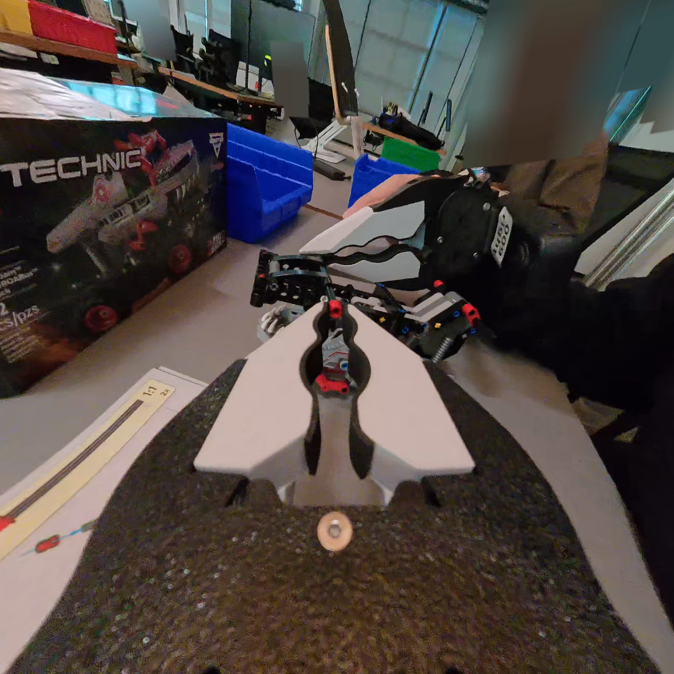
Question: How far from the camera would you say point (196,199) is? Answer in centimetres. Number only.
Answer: 27.9

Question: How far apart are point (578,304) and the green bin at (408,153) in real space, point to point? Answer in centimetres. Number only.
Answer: 136.6

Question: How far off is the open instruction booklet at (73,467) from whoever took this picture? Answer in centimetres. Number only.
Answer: 15.3

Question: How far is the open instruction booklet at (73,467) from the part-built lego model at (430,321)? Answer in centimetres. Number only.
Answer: 24.2

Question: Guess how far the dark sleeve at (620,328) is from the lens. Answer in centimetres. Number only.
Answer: 29.6

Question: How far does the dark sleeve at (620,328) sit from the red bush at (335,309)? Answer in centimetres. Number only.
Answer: 33.6

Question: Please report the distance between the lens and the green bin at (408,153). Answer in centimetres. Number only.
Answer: 137.5

